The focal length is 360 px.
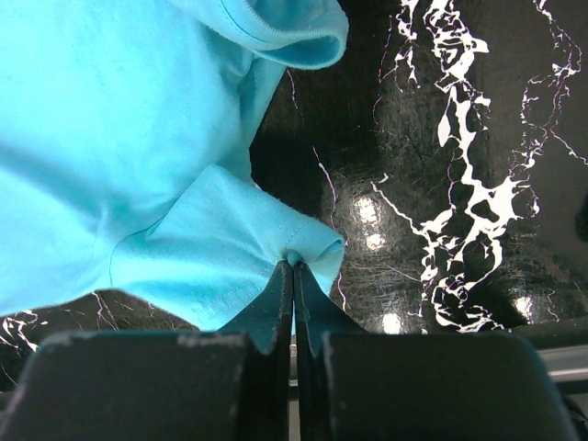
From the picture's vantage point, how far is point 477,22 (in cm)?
17.0

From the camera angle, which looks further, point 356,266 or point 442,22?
point 356,266

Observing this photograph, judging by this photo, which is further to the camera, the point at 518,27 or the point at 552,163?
the point at 552,163

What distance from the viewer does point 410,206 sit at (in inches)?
8.32

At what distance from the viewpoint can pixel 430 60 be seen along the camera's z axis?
17.8cm

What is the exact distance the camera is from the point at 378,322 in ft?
0.814

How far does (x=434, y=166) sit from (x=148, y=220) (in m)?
0.168

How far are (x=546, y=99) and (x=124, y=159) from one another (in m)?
0.228

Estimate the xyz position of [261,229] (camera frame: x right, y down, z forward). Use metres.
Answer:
(-0.016, 0.002, 0.161)

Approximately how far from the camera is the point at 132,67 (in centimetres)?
18.3

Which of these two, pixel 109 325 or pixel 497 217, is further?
pixel 109 325

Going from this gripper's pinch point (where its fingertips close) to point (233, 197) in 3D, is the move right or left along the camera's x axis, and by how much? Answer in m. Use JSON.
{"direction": "left", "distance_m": 0.029}

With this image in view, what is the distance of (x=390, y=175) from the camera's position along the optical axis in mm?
204

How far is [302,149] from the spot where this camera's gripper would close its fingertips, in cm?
8.2

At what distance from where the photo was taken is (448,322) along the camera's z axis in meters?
0.243

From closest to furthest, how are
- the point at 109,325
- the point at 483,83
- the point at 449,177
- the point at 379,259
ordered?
the point at 483,83 → the point at 449,177 → the point at 379,259 → the point at 109,325

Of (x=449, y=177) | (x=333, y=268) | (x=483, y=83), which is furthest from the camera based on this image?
(x=449, y=177)

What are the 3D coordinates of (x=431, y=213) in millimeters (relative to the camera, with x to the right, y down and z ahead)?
(79, -6, 212)

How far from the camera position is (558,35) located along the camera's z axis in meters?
0.169

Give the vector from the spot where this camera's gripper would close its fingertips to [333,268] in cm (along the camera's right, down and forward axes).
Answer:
(1.7, 0.0, 0.6)

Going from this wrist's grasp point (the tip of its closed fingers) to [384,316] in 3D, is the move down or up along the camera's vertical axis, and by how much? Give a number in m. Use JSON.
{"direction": "down", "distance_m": 0.044}

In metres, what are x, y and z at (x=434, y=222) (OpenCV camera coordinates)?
(0.081, -0.001, 0.214)

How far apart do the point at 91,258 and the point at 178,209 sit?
7.4 cm

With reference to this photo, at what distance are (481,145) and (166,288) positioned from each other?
189mm

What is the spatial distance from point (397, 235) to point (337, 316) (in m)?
0.141

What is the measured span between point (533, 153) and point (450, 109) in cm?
5.2

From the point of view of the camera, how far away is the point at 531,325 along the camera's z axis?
238 millimetres
